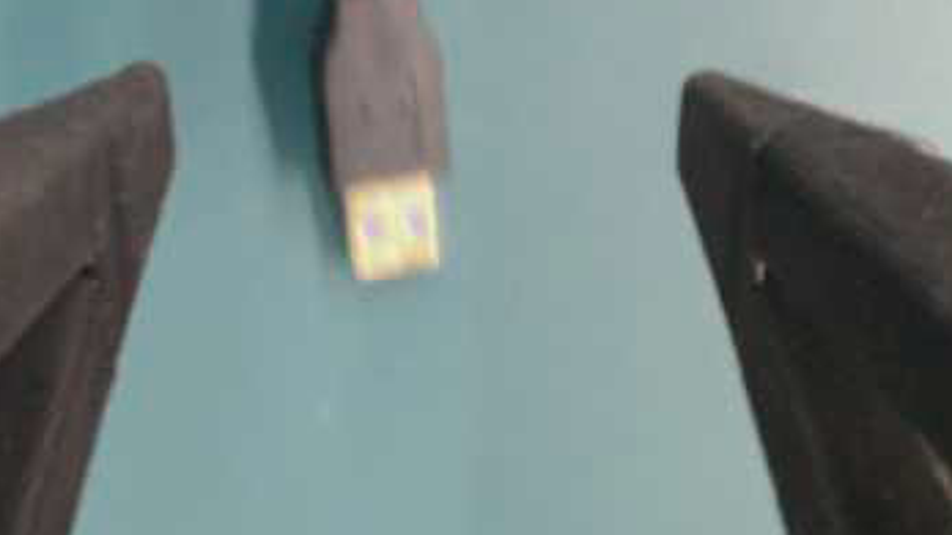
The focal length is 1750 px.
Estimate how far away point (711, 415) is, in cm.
25.5
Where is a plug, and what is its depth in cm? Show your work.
Location: (382, 58)
Edges: (328, 126), (443, 116)
Apparent size = sqrt((443 - 328)**2 + (126 - 116)**2) = 115 px
Physical size ~ 1.6 cm
Distance from the camera = focal length * physical size / apparent size = 1750 * 1.6 / 115 = 24.3 cm
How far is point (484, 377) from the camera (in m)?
0.247
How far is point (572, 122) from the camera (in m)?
0.245
